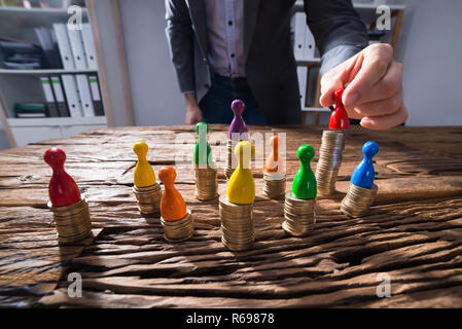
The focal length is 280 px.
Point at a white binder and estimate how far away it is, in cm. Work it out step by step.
Location: (299, 35)
Edges: (297, 60), (300, 12)
Apparent span = √((300 − 297)² + (60 − 12)²) = 48 px
Real span ≈ 31.0 cm
Distance from the camera = focal length × real span ÷ apparent span = 280 × 31.0 ÷ 48 = 180.8 cm
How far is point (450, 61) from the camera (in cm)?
160.0
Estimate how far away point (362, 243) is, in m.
0.406
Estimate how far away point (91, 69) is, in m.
1.904
